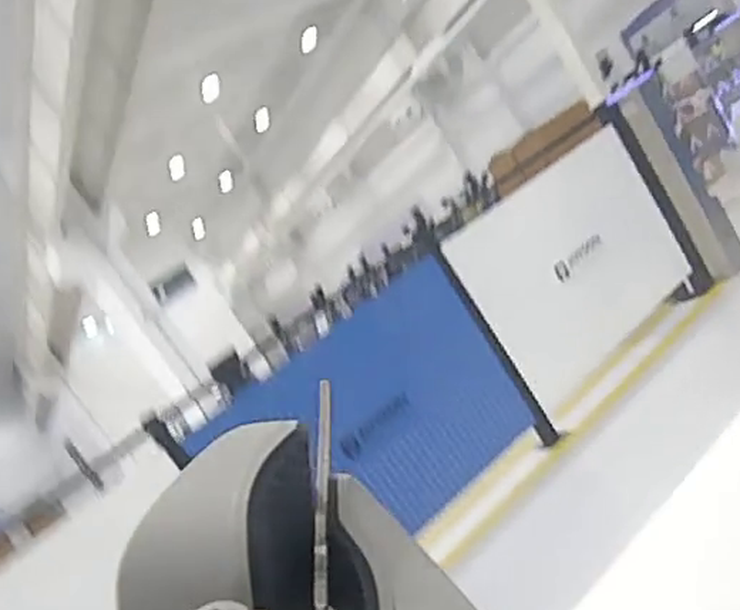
In the real scene, the point at x=13, y=413 and the point at x=392, y=128 are separated by 14.3 feet, point to point.
As for the point at x=622, y=374 and the point at x=143, y=265, the farther away is the point at x=143, y=265.
The distance from the camera to the point at x=392, y=128 is 22.1 feet.
The offset in depth of the point at x=13, y=413 relative to the point at x=645, y=221 is 7.7 feet.
